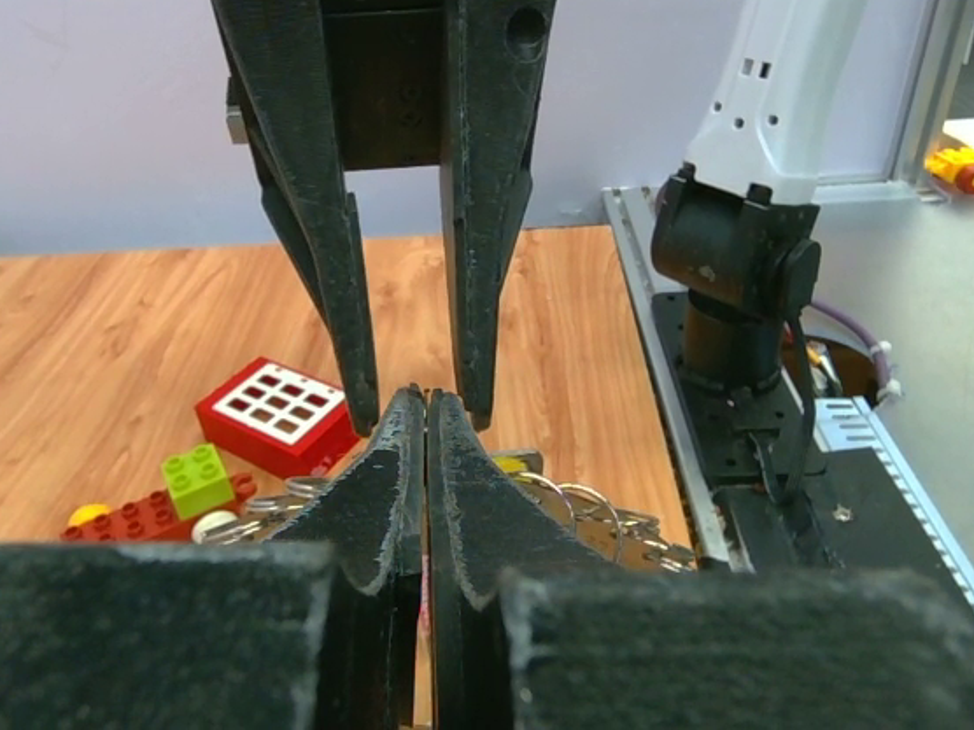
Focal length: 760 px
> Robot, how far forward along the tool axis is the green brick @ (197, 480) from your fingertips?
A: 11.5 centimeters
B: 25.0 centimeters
A
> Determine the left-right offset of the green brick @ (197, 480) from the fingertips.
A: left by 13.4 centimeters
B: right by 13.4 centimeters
A
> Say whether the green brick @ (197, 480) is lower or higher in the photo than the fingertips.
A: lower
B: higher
A
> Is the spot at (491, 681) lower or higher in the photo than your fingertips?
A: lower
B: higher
A
